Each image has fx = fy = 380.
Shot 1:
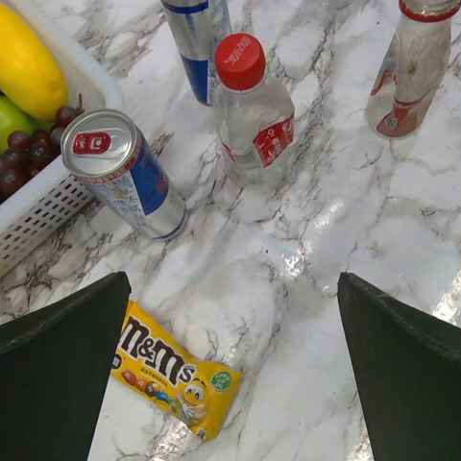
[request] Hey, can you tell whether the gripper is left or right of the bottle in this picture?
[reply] Left.
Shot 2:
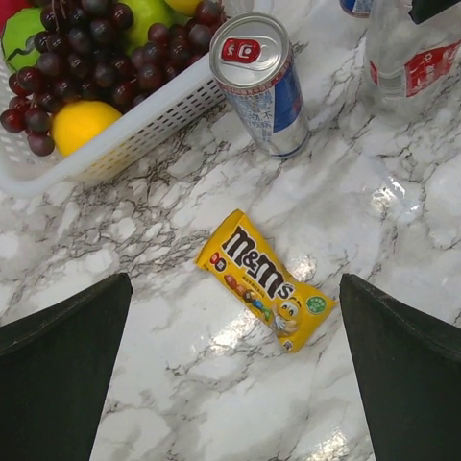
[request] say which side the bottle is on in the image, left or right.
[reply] Right.
